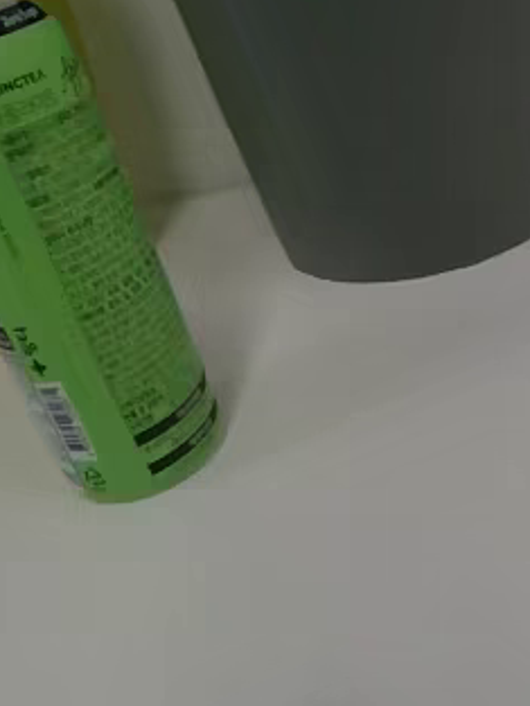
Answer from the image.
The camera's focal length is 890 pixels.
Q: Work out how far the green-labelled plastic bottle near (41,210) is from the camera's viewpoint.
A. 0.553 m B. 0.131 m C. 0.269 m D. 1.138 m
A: C
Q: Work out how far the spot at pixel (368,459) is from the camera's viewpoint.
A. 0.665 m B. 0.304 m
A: B
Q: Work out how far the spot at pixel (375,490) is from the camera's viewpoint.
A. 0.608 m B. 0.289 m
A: B
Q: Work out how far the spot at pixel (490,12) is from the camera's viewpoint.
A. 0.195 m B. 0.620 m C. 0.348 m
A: C
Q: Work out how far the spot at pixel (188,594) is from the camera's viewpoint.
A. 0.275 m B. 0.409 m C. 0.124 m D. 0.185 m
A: A
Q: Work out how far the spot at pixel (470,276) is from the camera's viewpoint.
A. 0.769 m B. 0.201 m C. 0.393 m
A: C
